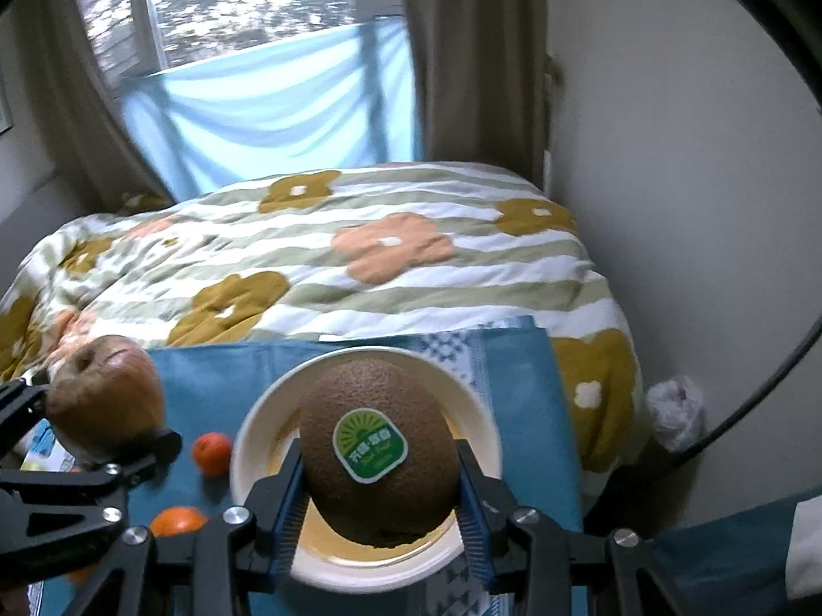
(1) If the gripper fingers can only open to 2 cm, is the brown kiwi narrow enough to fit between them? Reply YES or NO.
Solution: NO.
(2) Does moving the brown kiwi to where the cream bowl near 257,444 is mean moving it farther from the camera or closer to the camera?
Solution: Farther.
